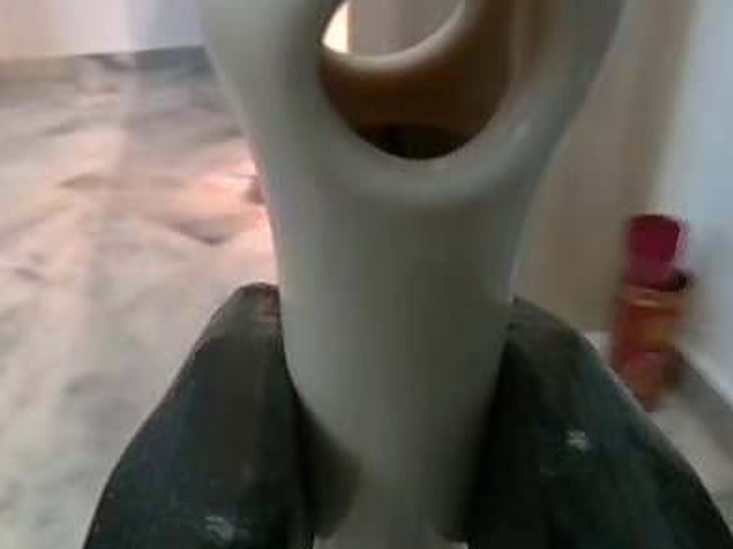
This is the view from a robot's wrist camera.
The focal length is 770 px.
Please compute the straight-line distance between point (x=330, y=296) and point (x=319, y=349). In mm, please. 6
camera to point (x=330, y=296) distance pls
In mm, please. 64
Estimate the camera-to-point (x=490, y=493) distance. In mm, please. 76
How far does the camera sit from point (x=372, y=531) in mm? 80
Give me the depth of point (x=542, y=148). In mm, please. 72
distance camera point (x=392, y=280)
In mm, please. 60
